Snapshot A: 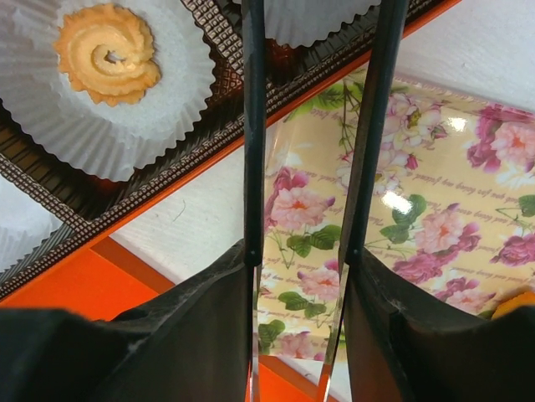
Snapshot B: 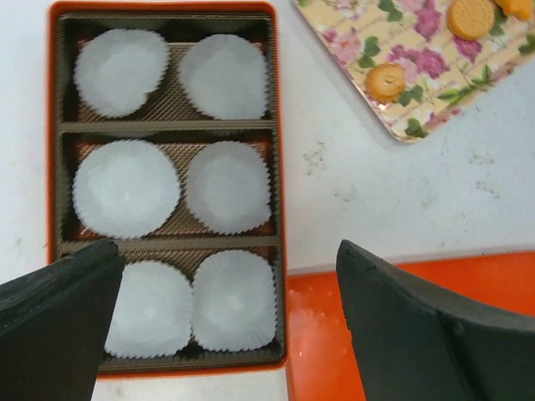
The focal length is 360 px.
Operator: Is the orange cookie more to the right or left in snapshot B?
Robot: Right.
